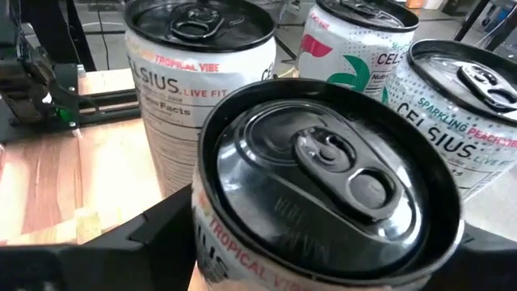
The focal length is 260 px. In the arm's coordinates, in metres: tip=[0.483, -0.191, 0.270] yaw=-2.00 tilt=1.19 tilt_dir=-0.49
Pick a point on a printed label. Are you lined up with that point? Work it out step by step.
Printed label: at (186, 80)
Going straight down, the gripper lands at: (288, 189)
Gap right in the image ≈ -0.042 m
Gap up in the image ≈ 0.009 m
Image right, in the arm's axes = (cos(yaw), sin(yaw)) = (cos(-2.00), sin(-2.00)) = (-0.416, -0.909)
Image up, in the arm's axes = (-sin(yaw), cos(yaw)) = (0.909, -0.416)
Move = gap right × image right + gap up × image up = -0.042 × (-0.416, -0.909) + 0.009 × (0.909, -0.416) = (0.026, 0.034) m
Target = tip + move = (0.483, -0.191) + (0.026, 0.034) = (0.509, -0.157) m
Length of the move = √(0.026² + 0.034²) = 0.043 m
Lined up (within 0.02 m)? 0.043 ≥ 0.02, so no
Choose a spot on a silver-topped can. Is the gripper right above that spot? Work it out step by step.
Silver-topped can: at (358, 31)
Going straight down, the gripper lands at: (288, 189)
Gap right in the image ≈ 0.027 m
Gap up in the image ≈ 0.057 m
Image right, in the arm's axes = (cos(yaw), sin(yaw)) = (cos(-2.00), sin(-2.00)) = (-0.416, -0.909)
Image up, in the arm's axes = (-sin(yaw), cos(yaw)) = (0.909, -0.416)
Move = gap right × image right + gap up × image up = 0.027 × (-0.416, -0.909) + 0.057 × (0.909, -0.416) = (0.041, -0.048) m
Target = tip + move = (0.483, -0.191) + (0.041, -0.048) = (0.524, -0.239) m
Length of the move = √(0.041² + (-0.048)²) = 0.063 m
Lined up (within 0.02 m)? 0.063 ≥ 0.02, so no
